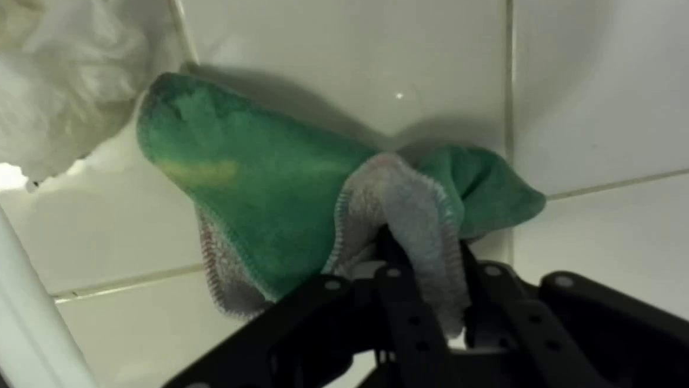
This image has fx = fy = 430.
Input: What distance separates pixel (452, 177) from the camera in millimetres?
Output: 151
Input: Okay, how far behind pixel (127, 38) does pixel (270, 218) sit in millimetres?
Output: 23
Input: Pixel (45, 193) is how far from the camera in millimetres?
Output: 159
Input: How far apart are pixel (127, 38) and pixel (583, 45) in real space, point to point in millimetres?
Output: 152
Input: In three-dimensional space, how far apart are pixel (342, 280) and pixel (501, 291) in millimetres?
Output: 43
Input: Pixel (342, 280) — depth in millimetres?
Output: 121
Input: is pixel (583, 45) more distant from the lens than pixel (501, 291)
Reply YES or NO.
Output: YES
